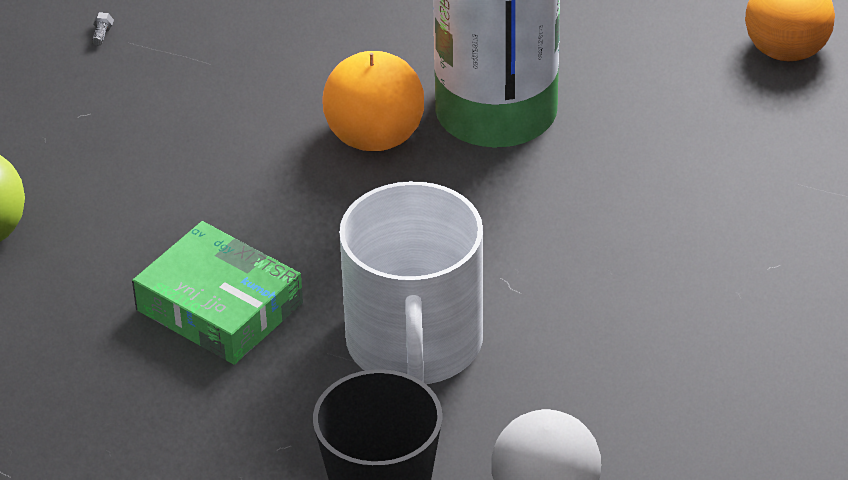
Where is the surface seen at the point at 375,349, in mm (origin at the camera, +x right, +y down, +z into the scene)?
(-31, 70, 1649)

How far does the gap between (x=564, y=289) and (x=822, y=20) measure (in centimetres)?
30.1

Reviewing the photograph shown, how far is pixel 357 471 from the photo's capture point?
151.0 cm

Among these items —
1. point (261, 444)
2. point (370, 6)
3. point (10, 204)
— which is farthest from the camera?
point (370, 6)

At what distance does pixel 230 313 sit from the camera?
167.1cm

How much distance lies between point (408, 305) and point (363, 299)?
39 mm

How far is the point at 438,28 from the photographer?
70.35 inches

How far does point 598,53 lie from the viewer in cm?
190.0

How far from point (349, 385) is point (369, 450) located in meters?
0.055

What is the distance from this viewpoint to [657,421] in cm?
163.5

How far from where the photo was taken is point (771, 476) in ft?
5.250

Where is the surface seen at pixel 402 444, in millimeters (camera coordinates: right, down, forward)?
(-13, 125, 1583)

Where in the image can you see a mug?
[415,308]

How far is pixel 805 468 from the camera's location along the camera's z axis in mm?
1605

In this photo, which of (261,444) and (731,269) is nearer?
(261,444)

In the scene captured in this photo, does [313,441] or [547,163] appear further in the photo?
[547,163]

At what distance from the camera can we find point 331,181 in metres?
1.805

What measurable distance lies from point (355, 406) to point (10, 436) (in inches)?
9.15
